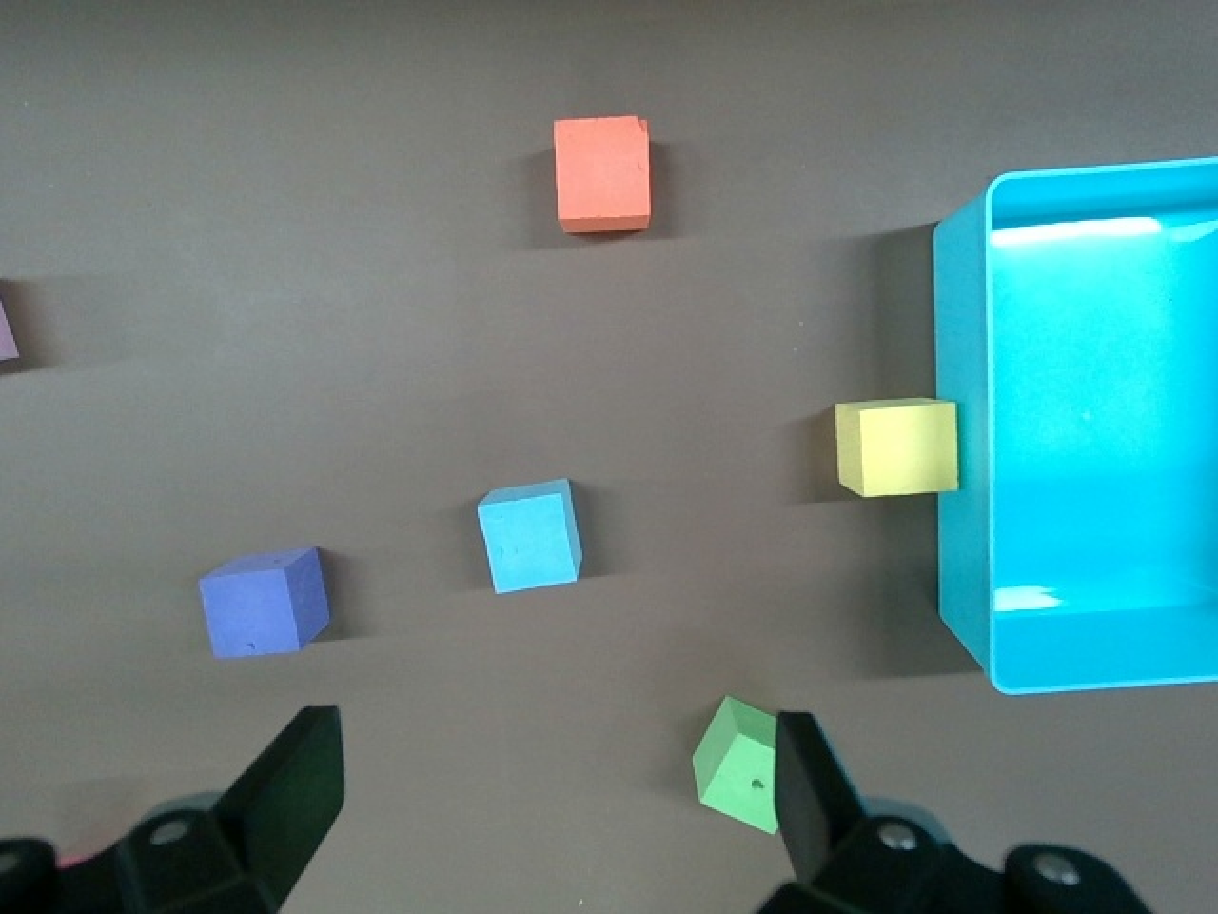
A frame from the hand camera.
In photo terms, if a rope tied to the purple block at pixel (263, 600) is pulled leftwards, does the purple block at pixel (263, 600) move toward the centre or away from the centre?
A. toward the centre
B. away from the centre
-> B
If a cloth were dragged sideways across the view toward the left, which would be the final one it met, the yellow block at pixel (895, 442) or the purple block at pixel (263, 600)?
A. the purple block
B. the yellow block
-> A
